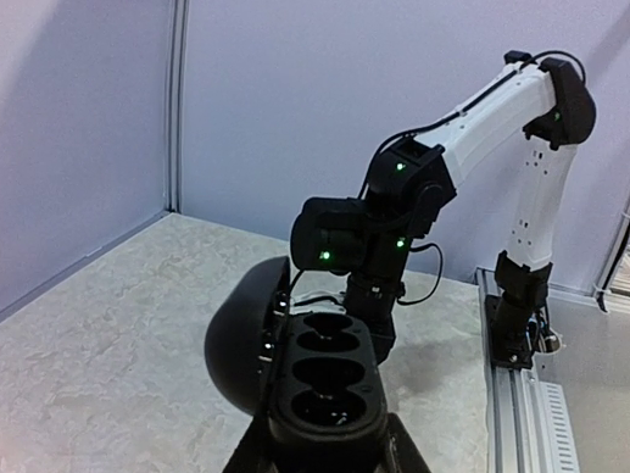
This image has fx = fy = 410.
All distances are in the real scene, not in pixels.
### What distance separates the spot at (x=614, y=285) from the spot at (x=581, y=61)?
0.549 meters.

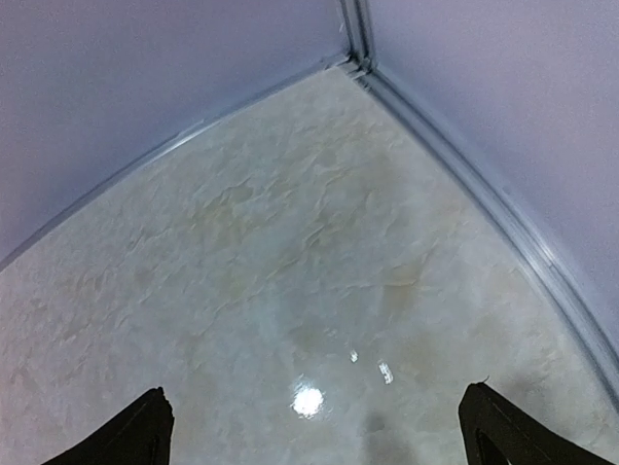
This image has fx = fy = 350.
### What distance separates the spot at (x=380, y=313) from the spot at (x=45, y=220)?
0.519 meters.

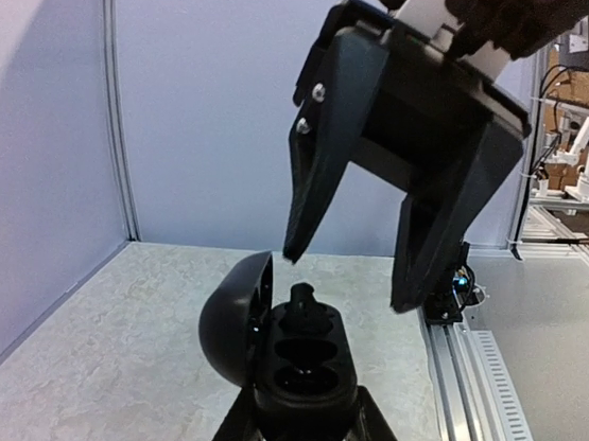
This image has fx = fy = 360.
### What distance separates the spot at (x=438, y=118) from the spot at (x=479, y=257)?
0.774 meters.

